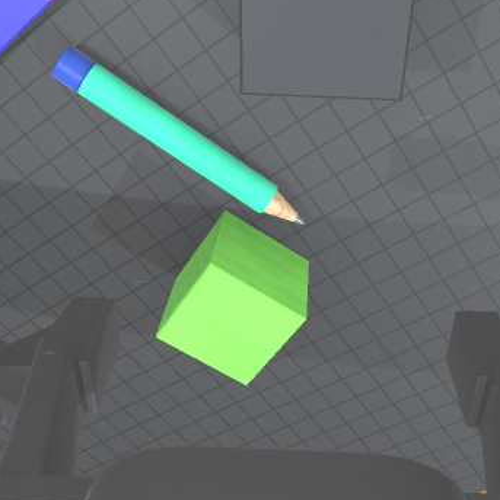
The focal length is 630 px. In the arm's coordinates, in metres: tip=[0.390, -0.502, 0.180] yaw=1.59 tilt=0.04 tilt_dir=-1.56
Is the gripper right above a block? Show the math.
Block: pixel (325, 32)
Spot straight below the gripper: (303, 112)
Gap right in the picture ~ 0.007 m
Gap up in the picture ~ 0.049 m
Picture right, in the arm's axes = (cos(yaw), sin(yaw)) = (cos(1.59), sin(1.59)) = (-0.019, 1.000)
Picture up, in the arm's axes = (-sin(yaw), cos(yaw)) = (-1.000, -0.019)
Move = gap right * picture right + gap up * picture up = 0.007 * (-0.019, 1.000) + 0.049 * (-1.000, -0.019) = (-0.049, 0.006) m
Target = tip + move = (0.390, -0.502) + (-0.049, 0.006) = (0.341, -0.496) m
Distance to move = sqrt((-0.049)**2 + 0.006**2) = 0.049 m
Lined up (within 0.02 m)? 0.049 >= 0.02, so no
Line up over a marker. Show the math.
Marker: pixel (169, 133)
Spot straight below the gripper: (303, 112)
Gap right in the picture ~ -0.059 m
Gap up in the picture ~ -0.006 m
Picture right, in the arm's axes = (cos(yaw), sin(yaw)) = (cos(1.59), sin(1.59)) = (-0.019, 1.000)
Picture up, in the arm's axes = (-sin(yaw), cos(yaw)) = (-1.000, -0.019)
Move = gap right * picture right + gap up * picture up = -0.059 * (-0.019, 1.000) + (-0.006) * (-1.000, -0.019) = (0.007, -0.059) m
Target = tip + move = (0.390, -0.502) + (0.007, -0.059) = (0.397, -0.561) m
Distance to move = sqrt(0.007**2 + (-0.059)**2) = 0.059 m
Lined up before moving (within 0.02 m)? 0.059 >= 0.02, so no
